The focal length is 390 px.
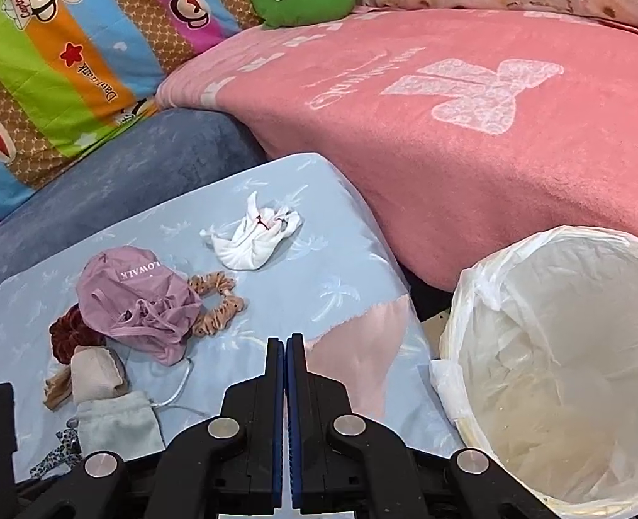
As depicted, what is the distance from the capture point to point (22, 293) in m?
0.522

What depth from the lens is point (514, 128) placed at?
0.393 metres

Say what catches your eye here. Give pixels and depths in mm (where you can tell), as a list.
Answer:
- pink blanket (535, 136): 375 mm
- thin pink cloth (359, 344)
- white-lined bin (584, 356): 363 mm
- tissue (251, 236): 421 mm

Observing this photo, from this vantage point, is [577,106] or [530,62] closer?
[577,106]

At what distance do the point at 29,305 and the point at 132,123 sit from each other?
0.727m

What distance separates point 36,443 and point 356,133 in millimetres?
550

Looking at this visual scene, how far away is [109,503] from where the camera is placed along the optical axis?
0.053 m

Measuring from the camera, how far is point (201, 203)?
0.539m

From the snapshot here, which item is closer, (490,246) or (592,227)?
(592,227)

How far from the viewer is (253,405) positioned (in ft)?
0.291

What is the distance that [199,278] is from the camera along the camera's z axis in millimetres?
391

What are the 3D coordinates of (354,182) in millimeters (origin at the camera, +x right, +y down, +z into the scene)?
(55, -115, 583)

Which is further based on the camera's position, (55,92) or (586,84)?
(55,92)

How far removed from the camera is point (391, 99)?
504 mm

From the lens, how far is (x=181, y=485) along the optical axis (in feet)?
0.194

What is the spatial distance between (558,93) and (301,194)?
0.387 metres

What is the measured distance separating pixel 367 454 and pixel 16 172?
1130mm

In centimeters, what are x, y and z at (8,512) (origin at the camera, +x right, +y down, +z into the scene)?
(-15.2, 12.9, 11.6)
